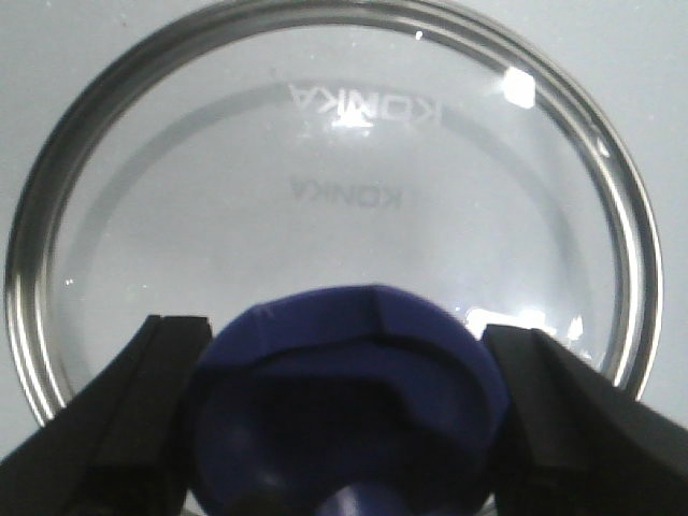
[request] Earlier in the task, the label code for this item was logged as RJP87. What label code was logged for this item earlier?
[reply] The label code logged earlier was RJP87.
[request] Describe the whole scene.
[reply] A clear, round lid with a shiny metal rim and KONKA lettering is seen against a plain pale grey surface. A dark blue rounded object covers its lower part, with dark gripper parts on either side. Bright reflections show on the clear material and the rim.
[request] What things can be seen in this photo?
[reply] A clear round lid with a metal rim, a dark blue rounded object in front of it, dark gripper parts at the bottom, and a pale surface.
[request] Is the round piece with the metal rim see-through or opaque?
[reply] See-through
[request] If I'm looking through this camera, how far away is the point at (x=253, y=373)?
[reply] ~8.2 centimeters
[request] Distance from camera: which is greater, the point at (x=86, y=478) or the point at (x=568, y=70)?
[reply] the point at (x=568, y=70)
